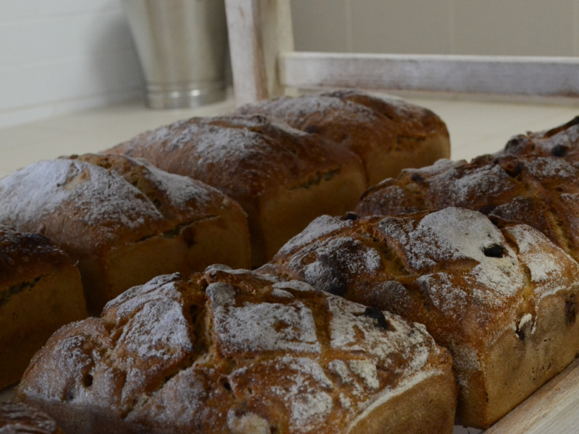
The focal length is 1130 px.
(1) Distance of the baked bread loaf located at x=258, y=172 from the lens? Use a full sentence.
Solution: The baked bread loaf located at x=258, y=172 sits 82.6 centimeters from the camera.
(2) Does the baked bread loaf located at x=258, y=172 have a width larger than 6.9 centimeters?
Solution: Yes
